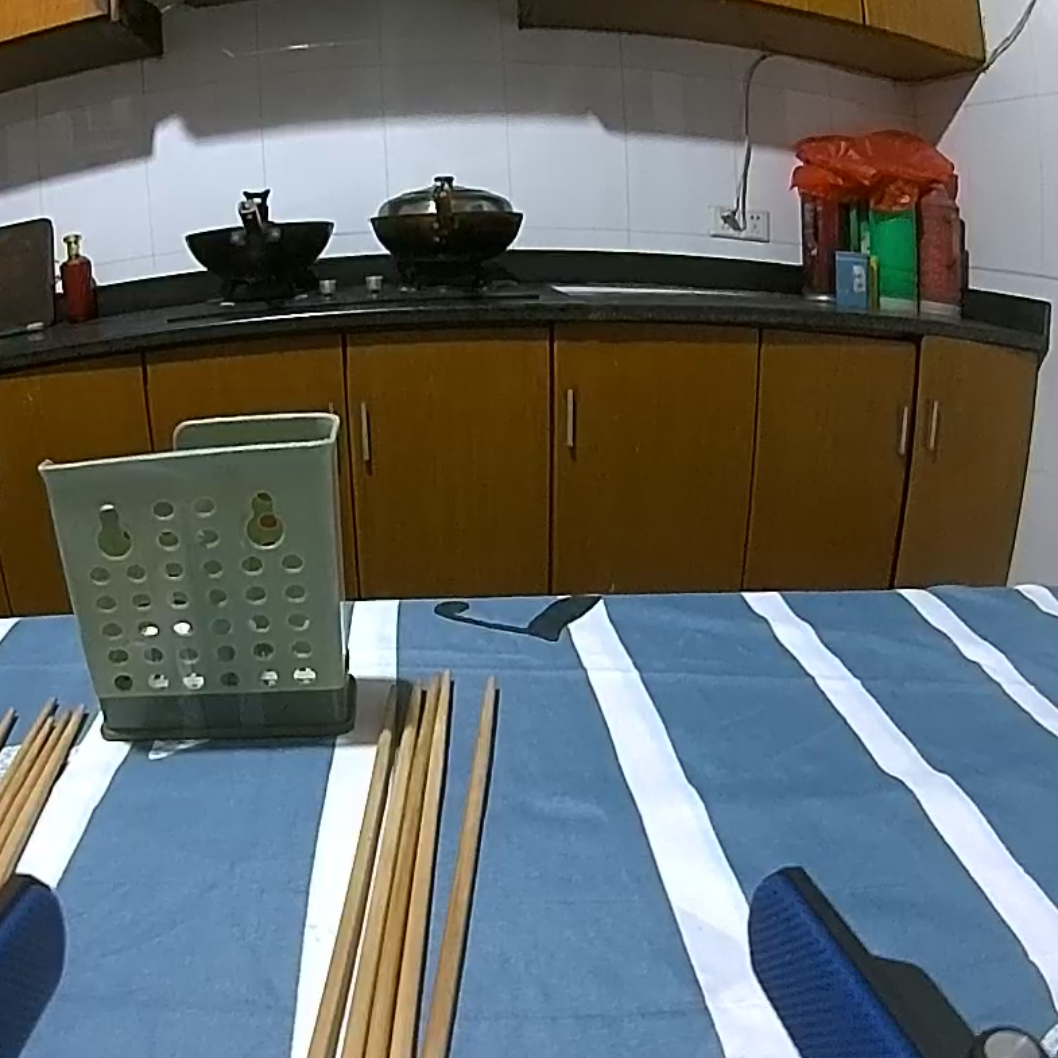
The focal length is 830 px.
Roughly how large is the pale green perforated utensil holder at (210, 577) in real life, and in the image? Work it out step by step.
Real size ≈ 15.7 cm
Edge pixels: (188, 425), (206, 740)
Apparent size = √((206 − 188)² + (740 − 425)²) = 316 px
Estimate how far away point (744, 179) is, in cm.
175.3
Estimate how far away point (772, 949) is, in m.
0.102
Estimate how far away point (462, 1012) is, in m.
0.245
